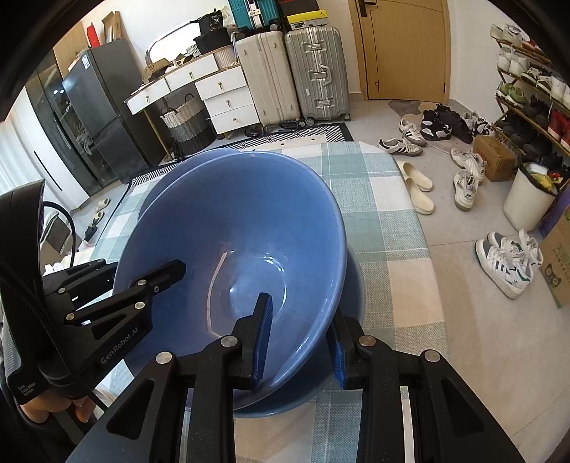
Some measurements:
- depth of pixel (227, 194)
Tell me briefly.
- From the lens, pixel (227, 194) is about 172 millimeters away.
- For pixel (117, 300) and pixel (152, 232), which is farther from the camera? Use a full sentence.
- Out of pixel (117, 300) and pixel (152, 232), the one further from the camera is pixel (152, 232).
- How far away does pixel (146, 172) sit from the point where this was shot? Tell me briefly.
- In camera coordinates, pixel (146, 172) has a depth of 1726 millimeters.
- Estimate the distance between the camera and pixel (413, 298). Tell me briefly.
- Measured from the camera, pixel (413, 298) is 215 millimeters away.
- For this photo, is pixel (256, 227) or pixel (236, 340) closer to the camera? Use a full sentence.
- In this photo, of pixel (256, 227) and pixel (236, 340), the one closer to the camera is pixel (236, 340).
